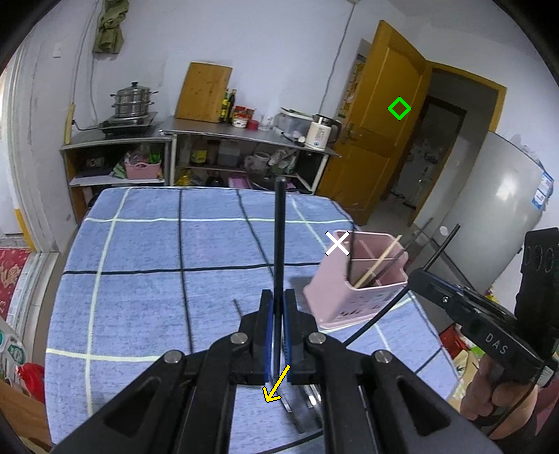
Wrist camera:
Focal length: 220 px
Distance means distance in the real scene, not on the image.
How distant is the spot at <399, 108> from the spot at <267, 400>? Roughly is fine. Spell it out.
two thousand fifty-four millimetres
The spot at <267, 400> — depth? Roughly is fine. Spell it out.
two hundred twenty-seven millimetres
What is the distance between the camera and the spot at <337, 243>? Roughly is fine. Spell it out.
three hundred eleven millimetres
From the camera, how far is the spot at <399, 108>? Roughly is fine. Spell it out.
one thousand three hundred sixty-five millimetres
